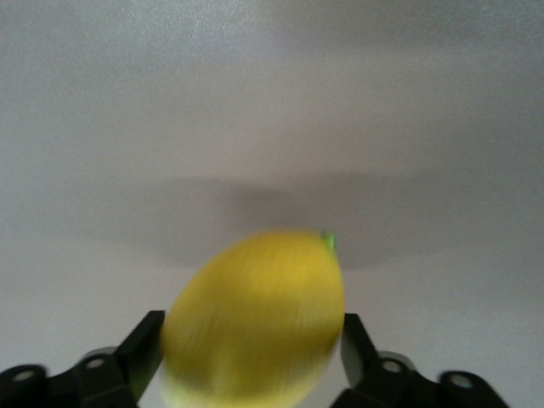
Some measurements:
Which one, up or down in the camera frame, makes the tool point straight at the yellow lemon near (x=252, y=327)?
Up
